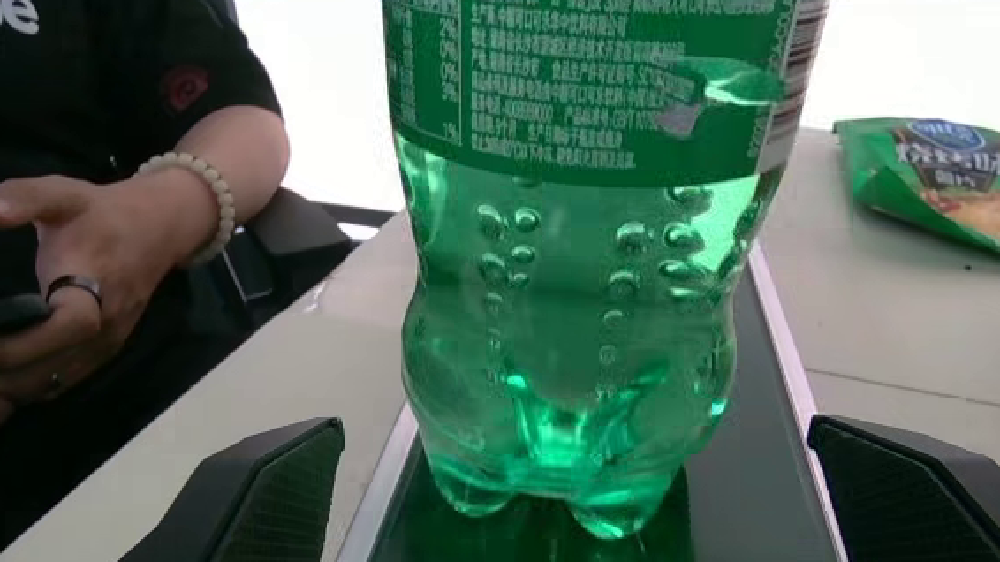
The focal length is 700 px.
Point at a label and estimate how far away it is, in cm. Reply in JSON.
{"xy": [571, 64], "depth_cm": 7.5}
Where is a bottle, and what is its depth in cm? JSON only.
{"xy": [594, 99], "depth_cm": 7.7}
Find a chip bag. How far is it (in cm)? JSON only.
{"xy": [983, 188], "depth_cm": 42.3}
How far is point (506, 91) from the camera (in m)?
0.079
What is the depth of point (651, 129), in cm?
7.9
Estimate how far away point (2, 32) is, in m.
0.533
